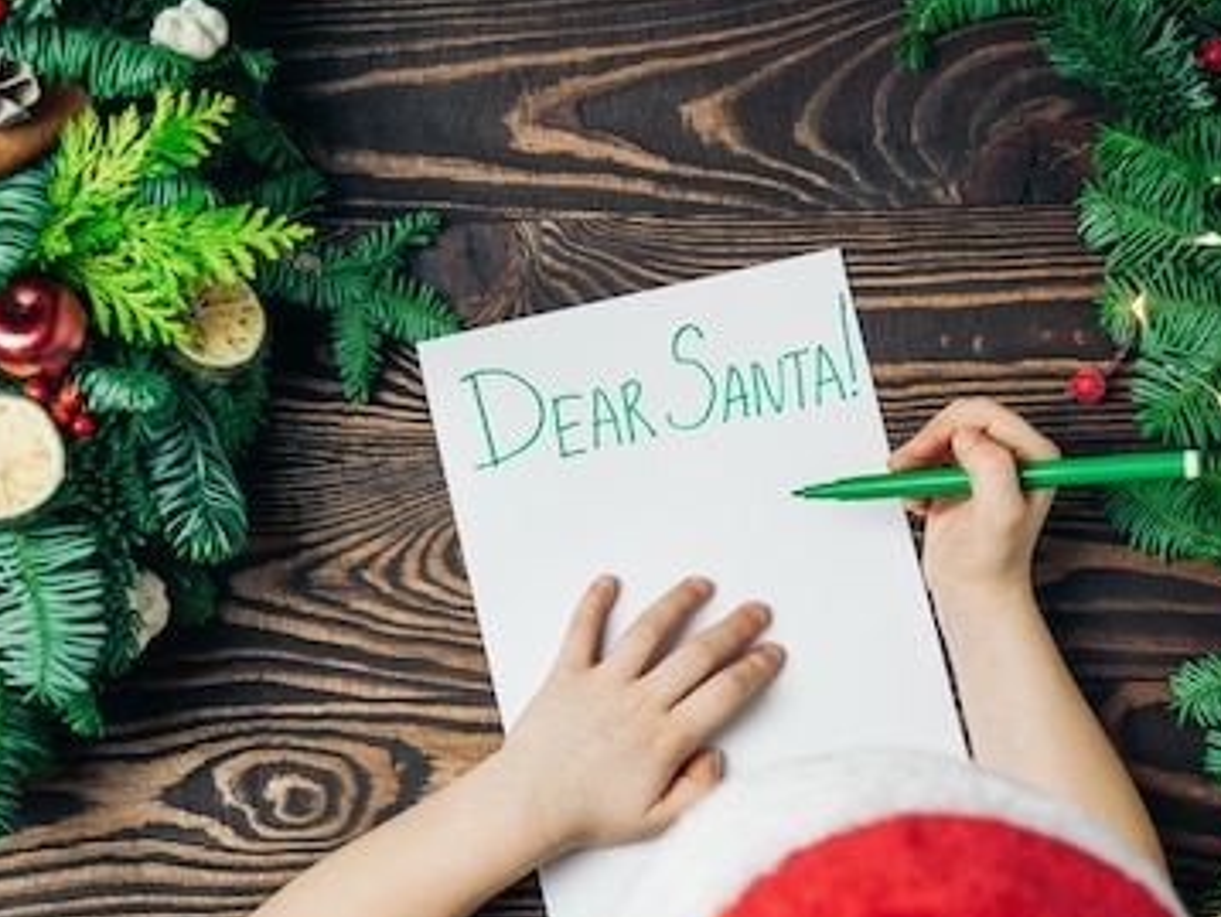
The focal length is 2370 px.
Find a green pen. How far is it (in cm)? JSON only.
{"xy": [1028, 472], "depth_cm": 102.1}
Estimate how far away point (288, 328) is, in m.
1.07
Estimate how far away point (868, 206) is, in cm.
107.6
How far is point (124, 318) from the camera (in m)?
0.95
